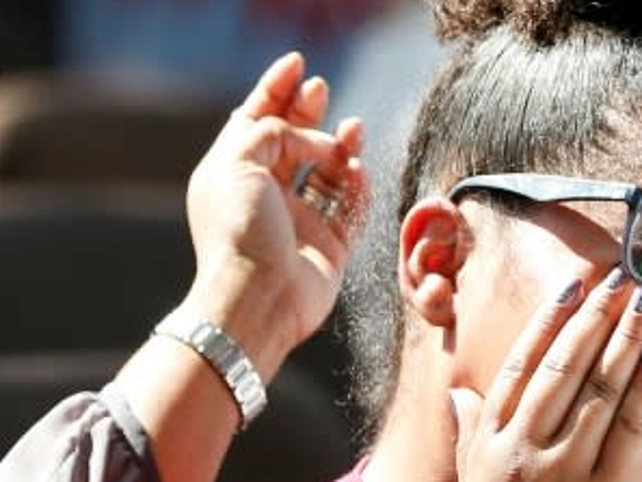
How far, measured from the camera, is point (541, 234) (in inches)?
146

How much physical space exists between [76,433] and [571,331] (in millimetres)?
884

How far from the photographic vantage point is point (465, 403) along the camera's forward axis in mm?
3705

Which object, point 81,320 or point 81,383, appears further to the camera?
point 81,320

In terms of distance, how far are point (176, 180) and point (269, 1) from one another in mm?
1536

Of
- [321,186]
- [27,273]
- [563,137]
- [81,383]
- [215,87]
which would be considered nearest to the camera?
[563,137]

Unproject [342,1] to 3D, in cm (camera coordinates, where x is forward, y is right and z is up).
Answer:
(1011, 4, 44)

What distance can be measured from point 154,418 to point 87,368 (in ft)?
5.24

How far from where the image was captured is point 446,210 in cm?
382

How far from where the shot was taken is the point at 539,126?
3.78 meters

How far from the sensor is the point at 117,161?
8551mm

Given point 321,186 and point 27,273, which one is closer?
point 321,186

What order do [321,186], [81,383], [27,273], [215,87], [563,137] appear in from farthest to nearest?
[215,87] → [27,273] → [81,383] → [321,186] → [563,137]

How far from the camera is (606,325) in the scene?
3449 millimetres

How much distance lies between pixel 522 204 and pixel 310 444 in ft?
7.17

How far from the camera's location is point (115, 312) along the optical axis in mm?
7152

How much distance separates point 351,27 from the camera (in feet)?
33.2

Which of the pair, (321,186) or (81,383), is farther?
(81,383)

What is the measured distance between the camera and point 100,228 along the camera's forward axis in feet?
23.6

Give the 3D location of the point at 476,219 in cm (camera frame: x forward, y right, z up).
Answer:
(379, 11, 1)

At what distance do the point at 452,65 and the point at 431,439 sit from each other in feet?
0.92

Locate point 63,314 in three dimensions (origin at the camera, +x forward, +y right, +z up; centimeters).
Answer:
(712, -33, -10)

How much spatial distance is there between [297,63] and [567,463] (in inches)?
41.8
